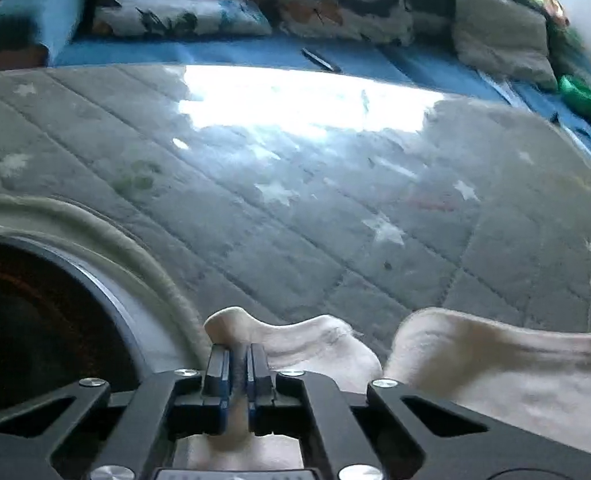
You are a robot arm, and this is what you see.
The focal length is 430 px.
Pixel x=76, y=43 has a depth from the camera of one hundred ten centimetres.
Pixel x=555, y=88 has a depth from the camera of one hundred sixty-nine centimetres.
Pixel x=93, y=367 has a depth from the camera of seventeen centimetres.
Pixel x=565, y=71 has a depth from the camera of one hundred eighty-one centimetres.
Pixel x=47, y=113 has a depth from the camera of twenty-nine centimetres.
